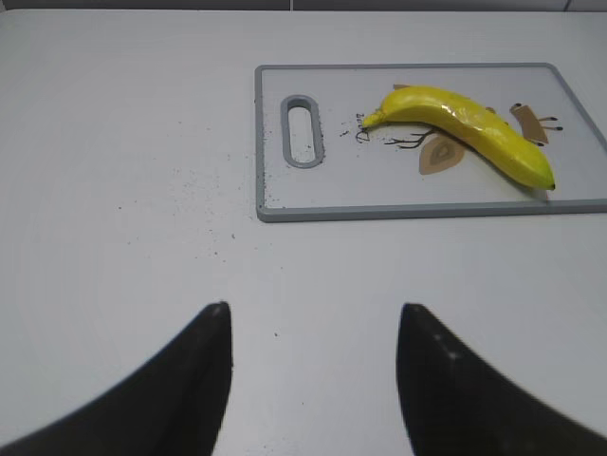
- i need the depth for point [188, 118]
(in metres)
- Around 0.509 m.
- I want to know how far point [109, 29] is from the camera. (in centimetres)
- Around 61.9 cm.
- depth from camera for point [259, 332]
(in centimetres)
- Around 35.3 cm.
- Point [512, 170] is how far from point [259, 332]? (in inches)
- Around 10.7 in.
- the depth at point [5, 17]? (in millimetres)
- Around 638 mm.
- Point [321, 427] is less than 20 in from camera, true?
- Yes.
